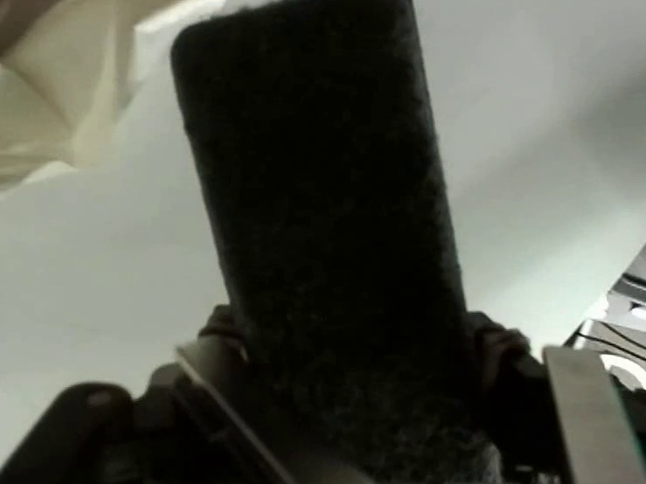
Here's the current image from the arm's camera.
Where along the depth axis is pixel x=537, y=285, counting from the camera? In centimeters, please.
I'd estimate 36.1cm.
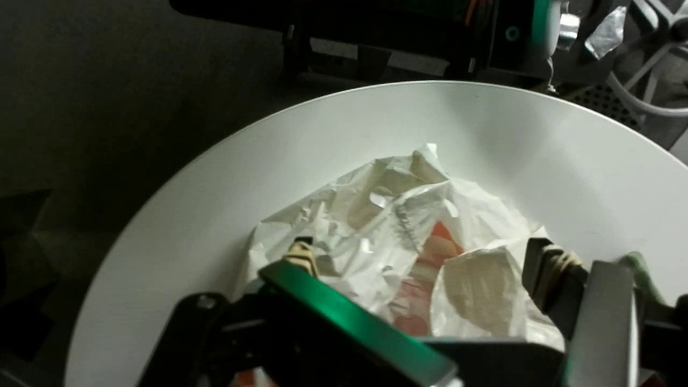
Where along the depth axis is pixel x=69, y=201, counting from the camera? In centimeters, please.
I'd estimate 181.9cm.
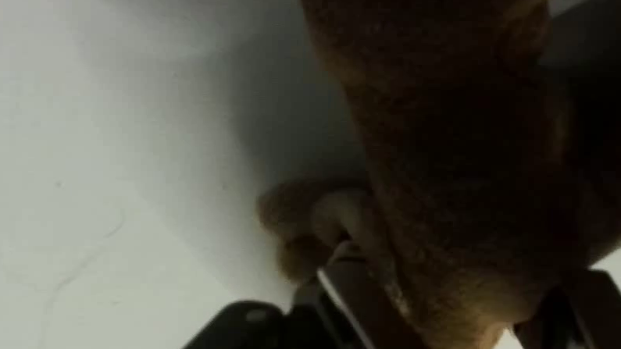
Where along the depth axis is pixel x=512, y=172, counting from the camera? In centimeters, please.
I'd estimate 12.4cm.
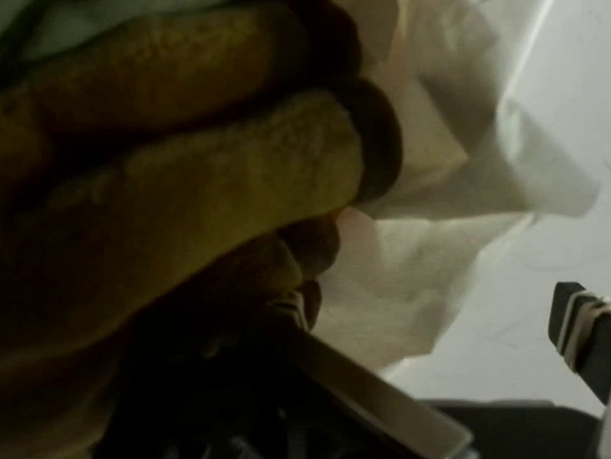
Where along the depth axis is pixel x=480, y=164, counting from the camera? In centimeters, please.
I'd estimate 14.9cm.
